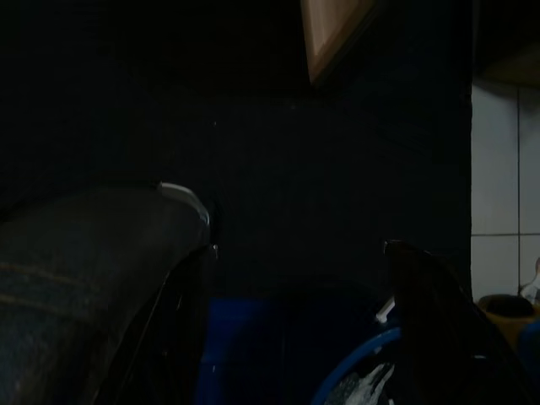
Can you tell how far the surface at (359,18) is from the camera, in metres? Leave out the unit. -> 0.397
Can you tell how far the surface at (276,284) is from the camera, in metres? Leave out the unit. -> 0.683
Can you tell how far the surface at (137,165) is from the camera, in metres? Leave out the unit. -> 0.641
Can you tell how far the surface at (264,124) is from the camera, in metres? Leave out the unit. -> 0.663
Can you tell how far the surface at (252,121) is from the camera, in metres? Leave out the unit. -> 0.659
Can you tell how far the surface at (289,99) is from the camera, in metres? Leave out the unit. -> 0.665
